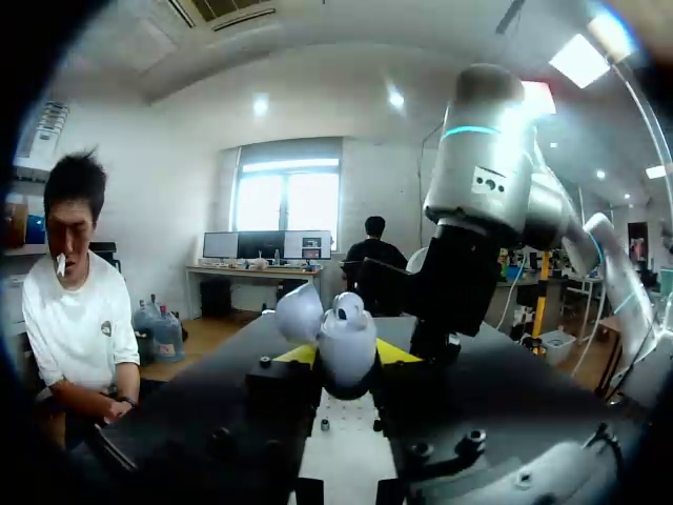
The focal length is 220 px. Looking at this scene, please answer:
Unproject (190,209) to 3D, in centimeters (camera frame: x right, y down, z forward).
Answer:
(-205.8, -62.6, 235.5)

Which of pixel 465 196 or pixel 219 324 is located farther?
pixel 219 324

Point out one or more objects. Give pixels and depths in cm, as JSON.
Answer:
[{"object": "lid", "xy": [300, 312], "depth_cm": 9.9}, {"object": "pale case", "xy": [340, 328], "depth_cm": 9.4}]

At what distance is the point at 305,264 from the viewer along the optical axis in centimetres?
248.3

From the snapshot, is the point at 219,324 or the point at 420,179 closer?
the point at 219,324

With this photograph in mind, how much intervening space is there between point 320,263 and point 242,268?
3.061 ft

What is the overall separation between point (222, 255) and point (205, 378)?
103.04 inches

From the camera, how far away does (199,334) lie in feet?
6.387

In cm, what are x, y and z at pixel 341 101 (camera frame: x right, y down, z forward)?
(-5.9, -175.0, 204.4)

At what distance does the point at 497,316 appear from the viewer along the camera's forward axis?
1.284 meters

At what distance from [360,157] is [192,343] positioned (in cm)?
301.8

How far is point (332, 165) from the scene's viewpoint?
9.461 feet

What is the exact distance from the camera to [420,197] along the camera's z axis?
2752mm

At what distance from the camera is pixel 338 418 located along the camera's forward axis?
0.711ft

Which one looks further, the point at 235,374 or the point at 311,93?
the point at 311,93

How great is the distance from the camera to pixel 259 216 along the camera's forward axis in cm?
297.7

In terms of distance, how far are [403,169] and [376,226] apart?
133.3cm

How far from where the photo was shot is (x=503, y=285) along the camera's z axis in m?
1.270
